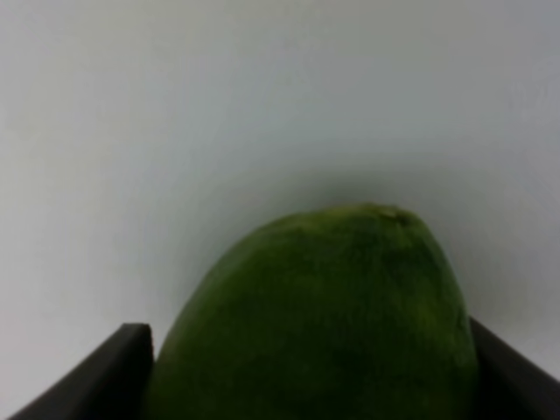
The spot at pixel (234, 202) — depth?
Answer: 0.145 m
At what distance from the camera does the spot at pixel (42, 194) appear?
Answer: 0.149 m
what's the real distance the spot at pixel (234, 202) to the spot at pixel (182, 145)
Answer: 0.021 m
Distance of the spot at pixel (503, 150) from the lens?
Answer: 0.137 m
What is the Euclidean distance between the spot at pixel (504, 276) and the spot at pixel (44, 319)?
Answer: 0.129 m
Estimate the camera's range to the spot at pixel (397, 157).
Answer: 0.139 m
